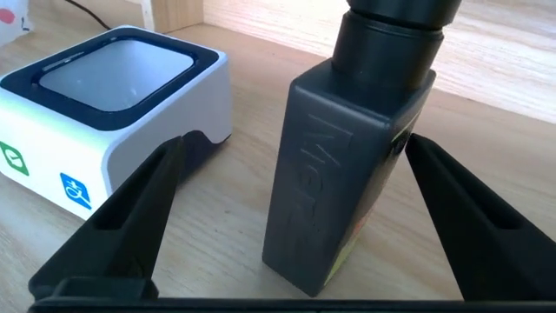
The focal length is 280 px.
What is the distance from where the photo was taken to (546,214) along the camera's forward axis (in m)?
0.201

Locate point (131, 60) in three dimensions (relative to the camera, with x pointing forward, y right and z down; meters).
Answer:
(0.179, -0.092, -0.061)

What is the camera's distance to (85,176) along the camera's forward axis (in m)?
0.125

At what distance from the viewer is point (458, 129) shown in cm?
28.1

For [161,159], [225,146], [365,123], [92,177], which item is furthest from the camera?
[225,146]

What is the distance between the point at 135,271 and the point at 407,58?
3.80 inches

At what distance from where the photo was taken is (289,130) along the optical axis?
0.094 m

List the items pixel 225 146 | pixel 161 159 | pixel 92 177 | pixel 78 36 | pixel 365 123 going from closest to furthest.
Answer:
pixel 365 123 < pixel 161 159 < pixel 92 177 < pixel 225 146 < pixel 78 36

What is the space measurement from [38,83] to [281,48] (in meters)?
0.304

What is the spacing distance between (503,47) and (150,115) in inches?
14.11

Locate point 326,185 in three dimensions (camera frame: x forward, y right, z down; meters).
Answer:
(0.096, 0.017, 0.010)

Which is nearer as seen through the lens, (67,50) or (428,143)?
(428,143)

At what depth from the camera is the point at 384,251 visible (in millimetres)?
157

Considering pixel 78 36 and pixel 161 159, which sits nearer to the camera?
pixel 161 159

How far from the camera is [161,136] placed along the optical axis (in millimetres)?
145

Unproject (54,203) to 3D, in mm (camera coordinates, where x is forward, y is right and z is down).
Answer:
(155, -122, 26)

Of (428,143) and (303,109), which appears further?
(428,143)

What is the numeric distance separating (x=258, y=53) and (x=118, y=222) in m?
0.337

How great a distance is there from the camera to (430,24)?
0.077 m

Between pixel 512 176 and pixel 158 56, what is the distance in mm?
284

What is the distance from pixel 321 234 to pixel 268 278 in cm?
4.6

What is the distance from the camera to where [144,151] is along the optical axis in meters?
0.137

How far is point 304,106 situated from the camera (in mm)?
87
